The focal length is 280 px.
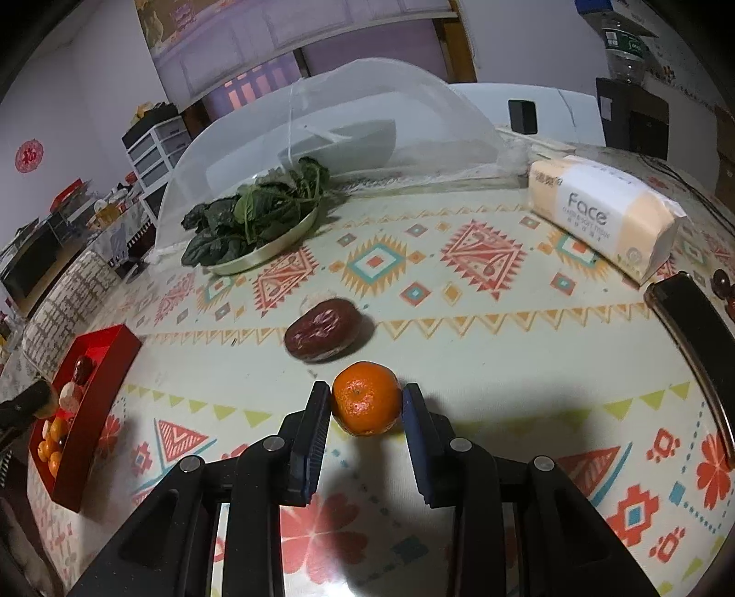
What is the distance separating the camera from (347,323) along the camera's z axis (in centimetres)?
16.5

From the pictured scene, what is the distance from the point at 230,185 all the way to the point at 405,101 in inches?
14.54

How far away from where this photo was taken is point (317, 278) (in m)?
0.24

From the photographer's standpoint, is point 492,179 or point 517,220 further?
point 492,179

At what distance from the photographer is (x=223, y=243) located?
0.924 feet

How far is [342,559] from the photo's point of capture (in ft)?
0.31

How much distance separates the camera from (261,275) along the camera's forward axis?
11.02 inches

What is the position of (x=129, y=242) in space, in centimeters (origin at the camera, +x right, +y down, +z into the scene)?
(-132.3, -42.2, 114.6)

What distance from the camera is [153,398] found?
19.8 centimetres

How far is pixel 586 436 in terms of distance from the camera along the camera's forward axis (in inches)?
3.87

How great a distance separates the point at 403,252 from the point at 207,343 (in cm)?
19.4

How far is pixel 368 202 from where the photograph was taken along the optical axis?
335mm

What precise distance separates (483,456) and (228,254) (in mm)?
307

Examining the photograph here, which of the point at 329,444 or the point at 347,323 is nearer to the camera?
the point at 329,444

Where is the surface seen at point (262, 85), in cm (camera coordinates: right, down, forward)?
(-54.5, -126.1, 107.4)

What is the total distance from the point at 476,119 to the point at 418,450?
347 mm

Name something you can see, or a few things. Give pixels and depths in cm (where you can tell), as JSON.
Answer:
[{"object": "white mesh food cover", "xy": [349, 120]}, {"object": "large dark red date", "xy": [322, 334], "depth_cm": 16.4}, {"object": "small orange", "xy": [366, 398], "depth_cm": 11.2}, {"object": "tissue pack", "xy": [597, 216]}]

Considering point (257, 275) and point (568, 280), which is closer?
point (568, 280)
